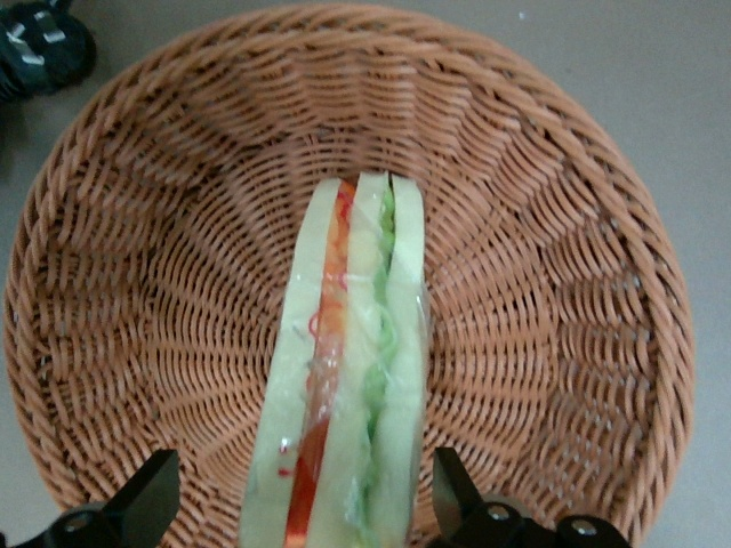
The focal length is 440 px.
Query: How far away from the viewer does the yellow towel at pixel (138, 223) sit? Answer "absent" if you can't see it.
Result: absent
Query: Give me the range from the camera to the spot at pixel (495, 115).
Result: 16.8 cm
